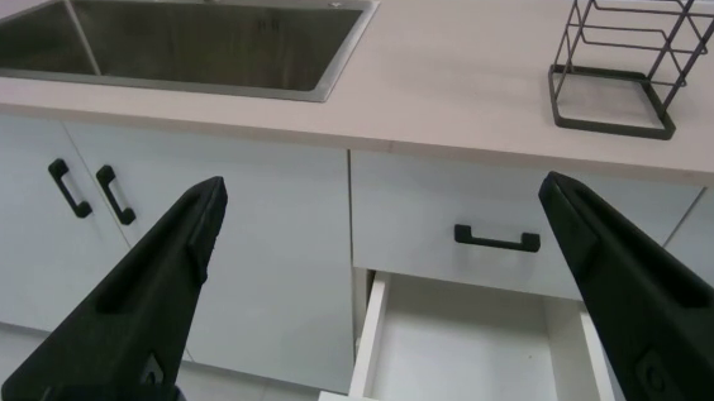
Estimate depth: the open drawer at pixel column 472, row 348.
69.5 cm
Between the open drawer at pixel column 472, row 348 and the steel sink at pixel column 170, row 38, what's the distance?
86.9 cm
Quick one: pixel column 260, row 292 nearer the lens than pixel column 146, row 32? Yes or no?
yes
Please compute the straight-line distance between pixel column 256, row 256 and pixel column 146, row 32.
60.0 cm
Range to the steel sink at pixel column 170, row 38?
89.9 cm
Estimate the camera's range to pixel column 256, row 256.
63.5 cm
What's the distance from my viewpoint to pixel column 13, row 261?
79.5 cm
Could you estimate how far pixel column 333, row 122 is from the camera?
47.3 cm
